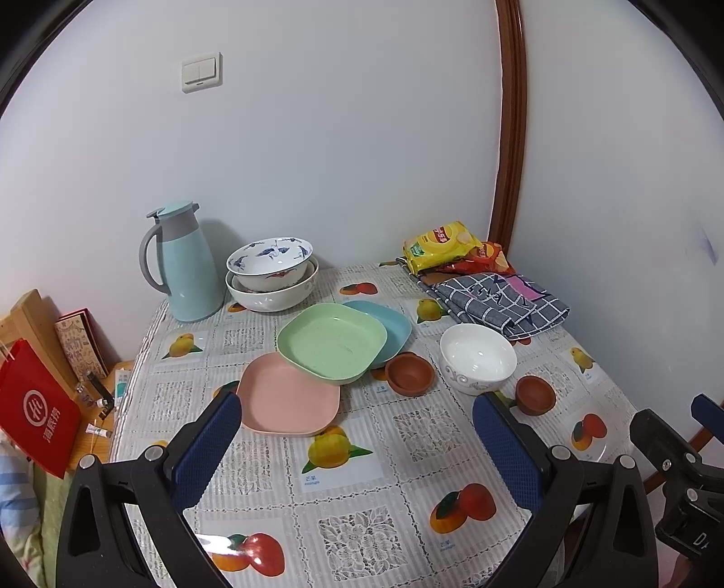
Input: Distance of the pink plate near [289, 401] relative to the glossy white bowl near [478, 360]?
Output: 30.1 cm
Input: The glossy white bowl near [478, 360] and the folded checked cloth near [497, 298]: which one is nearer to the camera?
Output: The glossy white bowl
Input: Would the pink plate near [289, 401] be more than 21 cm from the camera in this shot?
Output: Yes
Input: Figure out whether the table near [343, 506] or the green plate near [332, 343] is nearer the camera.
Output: The table
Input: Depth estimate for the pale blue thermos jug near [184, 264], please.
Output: 45.2 cm
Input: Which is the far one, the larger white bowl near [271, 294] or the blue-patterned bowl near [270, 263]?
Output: The blue-patterned bowl
